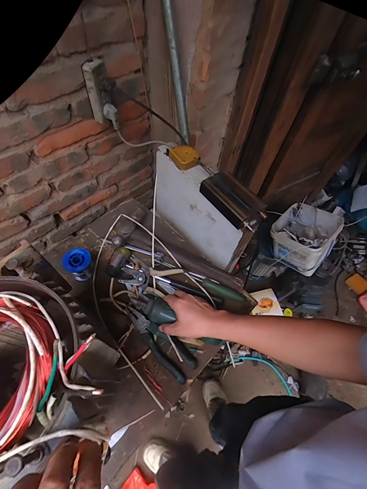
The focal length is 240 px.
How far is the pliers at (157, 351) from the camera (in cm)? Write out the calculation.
Opposite edges: (131, 306), (183, 384)
Actual span across the line of sight ≈ 20.3 cm
Span in pixels = sqrt((183 - 131)^2 + (384 - 306)^2) = 94 px
Distance = focal length * actual span / span in pixels = 240 * 20.3 / 94 = 51.8 cm
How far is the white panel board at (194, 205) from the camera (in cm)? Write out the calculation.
Opposite edges: (156, 152), (250, 240)
Actual span across the line of sight ≈ 39.0 cm
Span in pixels = sqrt((250 - 156)^2 + (240 - 152)^2) = 129 px
Distance = focal length * actual span / span in pixels = 240 * 39.0 / 129 = 72.6 cm
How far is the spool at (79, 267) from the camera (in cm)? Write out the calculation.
Opposite edges: (80, 247), (80, 282)
Actual span across the line of sight ≈ 8.5 cm
Span in pixels = 282 - 247 = 35 px
Distance = focal length * actual span / span in pixels = 240 * 8.5 / 35 = 58.3 cm
